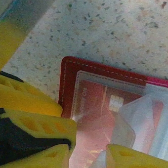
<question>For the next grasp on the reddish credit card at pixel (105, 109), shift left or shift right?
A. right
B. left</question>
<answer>A</answer>
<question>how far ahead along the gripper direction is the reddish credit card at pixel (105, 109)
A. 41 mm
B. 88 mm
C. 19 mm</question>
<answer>A</answer>
